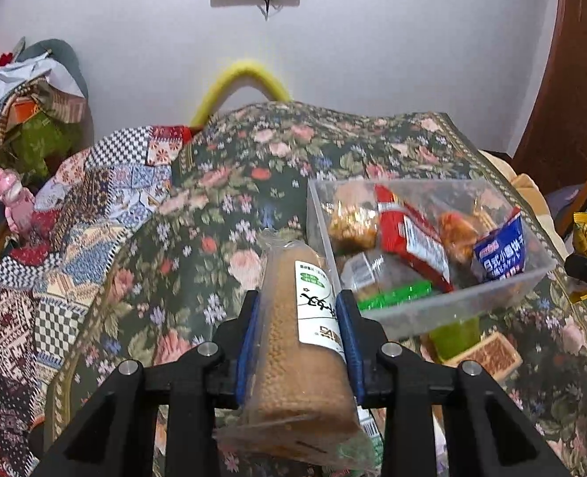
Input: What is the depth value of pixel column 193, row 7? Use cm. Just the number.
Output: 82.7
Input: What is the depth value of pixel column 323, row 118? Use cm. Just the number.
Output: 62.3
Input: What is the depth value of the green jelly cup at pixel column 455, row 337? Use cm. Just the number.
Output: 18.5
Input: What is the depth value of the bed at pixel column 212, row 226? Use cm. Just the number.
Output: 29.6
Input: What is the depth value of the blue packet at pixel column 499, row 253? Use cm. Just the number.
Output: 21.3
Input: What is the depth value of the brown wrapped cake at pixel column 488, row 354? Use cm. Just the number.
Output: 15.0
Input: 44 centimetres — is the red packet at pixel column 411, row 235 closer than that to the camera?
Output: yes
